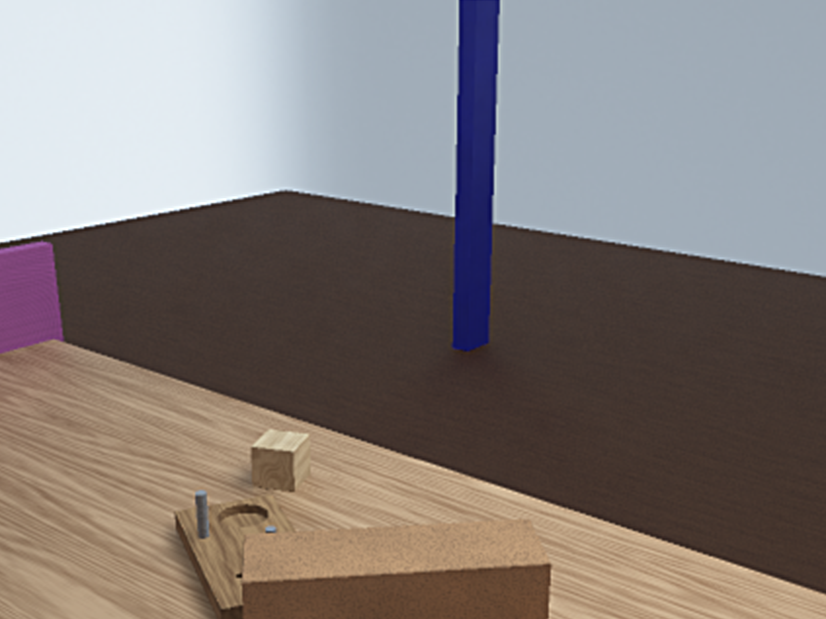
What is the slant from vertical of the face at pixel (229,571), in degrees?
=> 89 degrees
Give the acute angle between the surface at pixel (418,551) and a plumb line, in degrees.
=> 90 degrees
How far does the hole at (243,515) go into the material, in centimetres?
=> 0.8 centimeters
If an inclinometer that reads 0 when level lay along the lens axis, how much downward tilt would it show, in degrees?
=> 16 degrees
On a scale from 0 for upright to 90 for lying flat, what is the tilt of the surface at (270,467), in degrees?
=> 0 degrees
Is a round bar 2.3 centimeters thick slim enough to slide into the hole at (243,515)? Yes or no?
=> Yes
